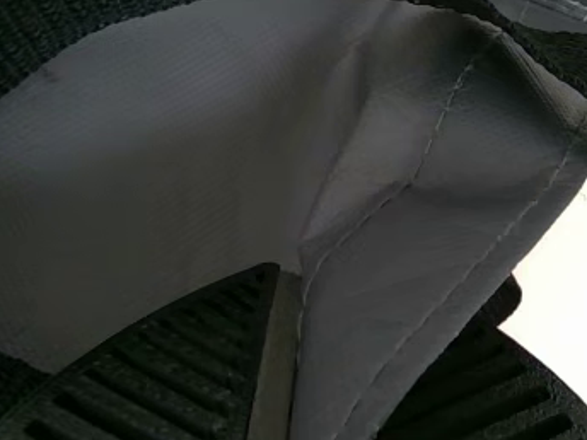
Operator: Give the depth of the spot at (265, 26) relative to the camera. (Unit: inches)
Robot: I'd say 11.4 inches.
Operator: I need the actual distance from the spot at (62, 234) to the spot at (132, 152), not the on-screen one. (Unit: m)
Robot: I'd say 0.040 meters.
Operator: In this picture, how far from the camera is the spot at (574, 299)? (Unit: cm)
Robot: The spot at (574, 299) sits about 38.5 centimeters away.
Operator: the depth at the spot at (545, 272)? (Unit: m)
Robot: Approximately 0.384 meters.
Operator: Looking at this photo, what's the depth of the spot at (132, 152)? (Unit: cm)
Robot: Looks like 26.5 centimeters.
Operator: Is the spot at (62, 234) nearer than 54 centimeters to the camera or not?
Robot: Yep.
